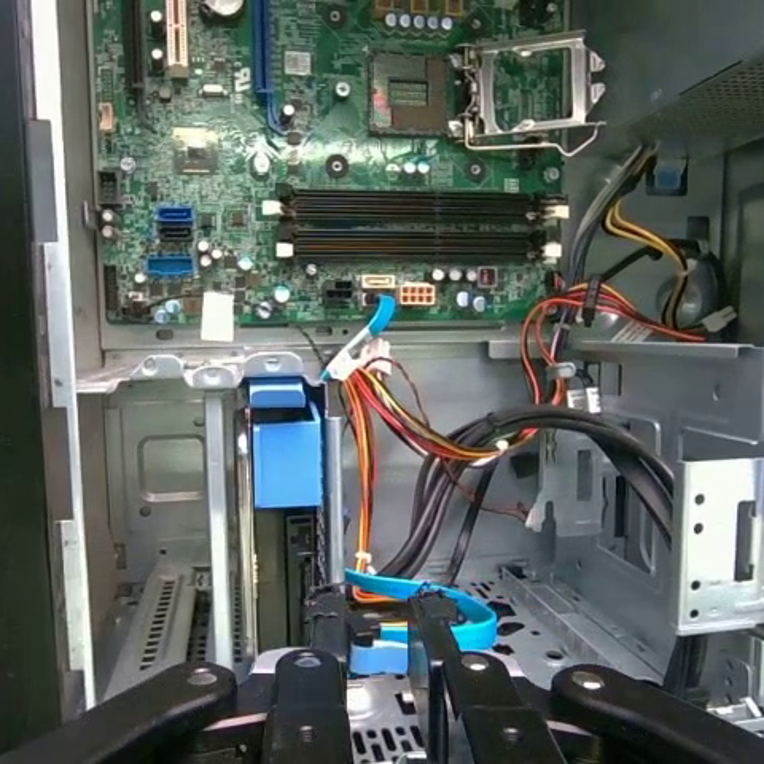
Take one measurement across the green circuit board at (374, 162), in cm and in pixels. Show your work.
True span: about 24.5 cm
Endpoints: (97, 162), (561, 162)
Span in the image = 561 - 97 = 464 px
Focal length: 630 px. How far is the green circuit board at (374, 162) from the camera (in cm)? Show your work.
Depth = focal length * true span / span in the image = 630 * 24.5 / 464 = 33.3 cm
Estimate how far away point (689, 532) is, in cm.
21.3
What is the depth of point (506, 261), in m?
0.345
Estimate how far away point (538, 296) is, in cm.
34.6
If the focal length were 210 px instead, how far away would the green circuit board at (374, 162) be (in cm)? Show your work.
Depth = focal length * true span / span in the image = 210 * 24.5 / 464 = 11.1 cm
